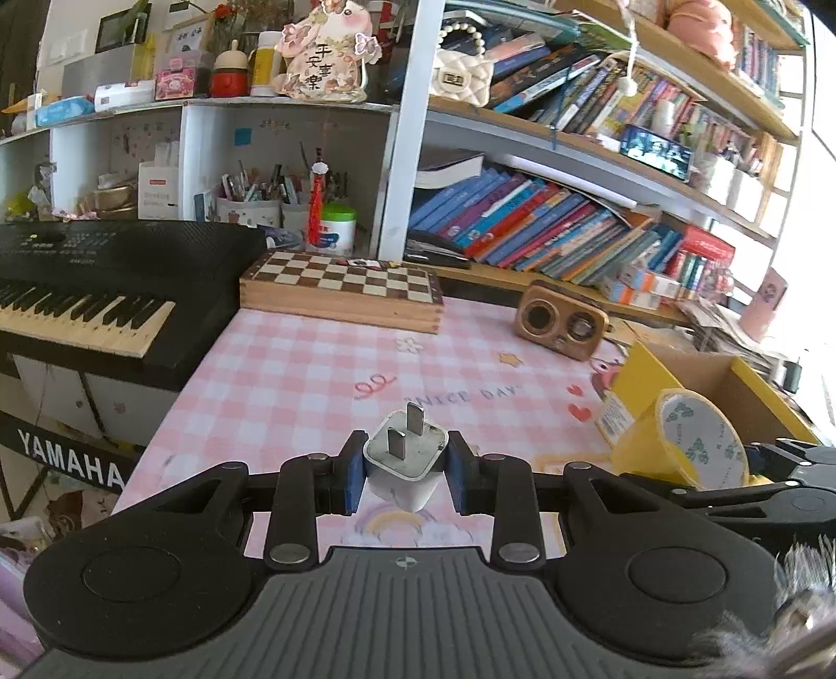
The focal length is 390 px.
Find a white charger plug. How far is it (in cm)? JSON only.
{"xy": [405, 465], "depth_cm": 12.5}
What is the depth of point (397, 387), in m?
0.43
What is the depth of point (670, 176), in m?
0.57
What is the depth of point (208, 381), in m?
0.38
